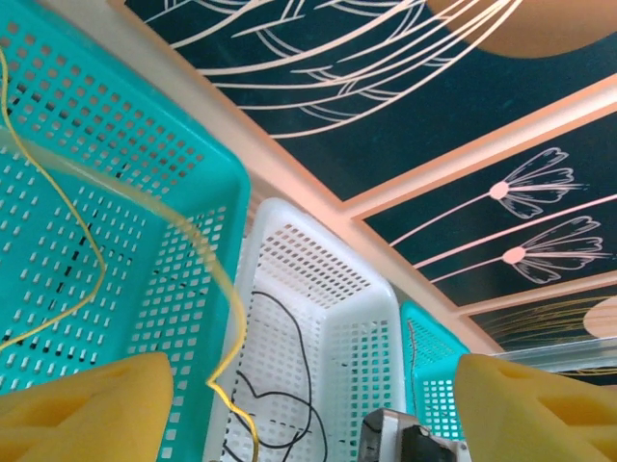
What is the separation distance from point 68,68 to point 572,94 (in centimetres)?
42.8

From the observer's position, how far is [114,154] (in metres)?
0.35

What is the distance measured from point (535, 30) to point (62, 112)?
0.39 metres

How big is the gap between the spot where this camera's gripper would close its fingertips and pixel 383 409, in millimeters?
143

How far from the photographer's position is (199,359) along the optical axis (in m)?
0.27

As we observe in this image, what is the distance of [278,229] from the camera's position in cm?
42.4

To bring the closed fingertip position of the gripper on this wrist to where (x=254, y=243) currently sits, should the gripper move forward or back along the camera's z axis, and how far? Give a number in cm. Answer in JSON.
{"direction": "forward", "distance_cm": 25.7}

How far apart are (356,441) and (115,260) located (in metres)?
0.33

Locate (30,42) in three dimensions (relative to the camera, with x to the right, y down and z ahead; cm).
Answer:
(-19.8, -13.6, 27.1)

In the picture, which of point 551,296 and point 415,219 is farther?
point 551,296

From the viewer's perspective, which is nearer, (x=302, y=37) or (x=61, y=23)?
(x=61, y=23)

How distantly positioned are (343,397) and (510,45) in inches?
16.50

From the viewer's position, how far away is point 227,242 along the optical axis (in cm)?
33.0

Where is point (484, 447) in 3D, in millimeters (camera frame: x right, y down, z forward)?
(38, 46, 80)

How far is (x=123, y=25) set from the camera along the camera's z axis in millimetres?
331

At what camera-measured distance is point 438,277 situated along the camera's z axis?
0.61m

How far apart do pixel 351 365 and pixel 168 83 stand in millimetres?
396

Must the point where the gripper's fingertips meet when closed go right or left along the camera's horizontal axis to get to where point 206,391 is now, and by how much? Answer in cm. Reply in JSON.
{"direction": "left", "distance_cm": 7.1}

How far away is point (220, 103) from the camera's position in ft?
1.27

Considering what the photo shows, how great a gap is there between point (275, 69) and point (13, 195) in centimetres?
24.5

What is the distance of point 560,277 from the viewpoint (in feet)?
1.92

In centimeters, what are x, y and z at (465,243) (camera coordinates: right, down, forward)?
(22.4, 1.5, 53.8)

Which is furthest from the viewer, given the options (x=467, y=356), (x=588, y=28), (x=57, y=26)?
(x=588, y=28)

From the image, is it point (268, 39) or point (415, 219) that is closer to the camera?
point (268, 39)

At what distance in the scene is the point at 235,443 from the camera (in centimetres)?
37.8

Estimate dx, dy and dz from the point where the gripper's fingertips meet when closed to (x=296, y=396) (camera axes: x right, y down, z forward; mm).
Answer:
(-14, 164, 367)

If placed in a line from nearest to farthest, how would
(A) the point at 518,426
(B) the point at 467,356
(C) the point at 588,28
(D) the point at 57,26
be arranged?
(A) the point at 518,426, (B) the point at 467,356, (D) the point at 57,26, (C) the point at 588,28
